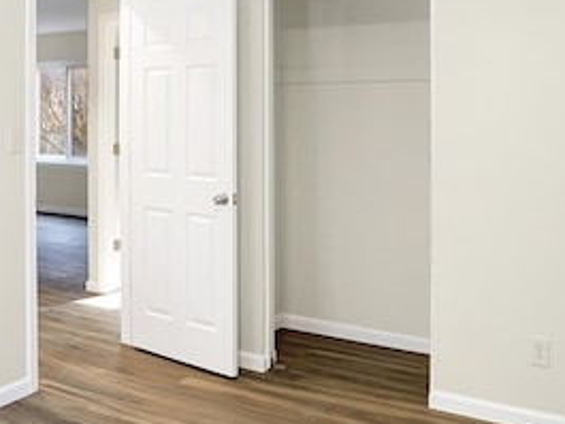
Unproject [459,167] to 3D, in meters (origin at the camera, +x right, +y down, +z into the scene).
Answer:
(0.80, -0.22, 3.38)

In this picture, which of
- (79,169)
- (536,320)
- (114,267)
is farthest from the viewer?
(79,169)

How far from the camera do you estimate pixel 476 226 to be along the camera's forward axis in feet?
11.1

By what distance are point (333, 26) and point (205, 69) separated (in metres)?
1.01

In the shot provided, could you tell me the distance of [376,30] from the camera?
4251mm

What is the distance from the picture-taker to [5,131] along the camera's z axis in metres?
3.27

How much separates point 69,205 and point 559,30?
24.4 ft

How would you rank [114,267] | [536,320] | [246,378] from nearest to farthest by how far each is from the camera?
[536,320]
[246,378]
[114,267]

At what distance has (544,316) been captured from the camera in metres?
3.28

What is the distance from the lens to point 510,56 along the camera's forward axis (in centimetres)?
320

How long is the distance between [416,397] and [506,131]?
4.51 feet

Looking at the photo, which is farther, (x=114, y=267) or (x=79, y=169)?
(x=79, y=169)

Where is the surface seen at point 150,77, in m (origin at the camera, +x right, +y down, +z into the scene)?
(-0.76, -0.77, 4.00)

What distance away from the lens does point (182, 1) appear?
3.80 m

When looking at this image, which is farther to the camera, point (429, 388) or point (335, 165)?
point (335, 165)

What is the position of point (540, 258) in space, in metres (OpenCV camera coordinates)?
(1.10, 0.19, 3.26)

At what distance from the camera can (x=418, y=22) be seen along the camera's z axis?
13.6ft

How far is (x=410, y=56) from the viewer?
4.19m

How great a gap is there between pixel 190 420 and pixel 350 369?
1056mm

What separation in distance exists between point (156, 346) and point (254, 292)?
2.19 ft

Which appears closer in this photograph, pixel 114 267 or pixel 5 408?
pixel 5 408

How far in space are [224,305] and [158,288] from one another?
484 millimetres

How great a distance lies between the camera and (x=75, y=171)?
9.19 meters
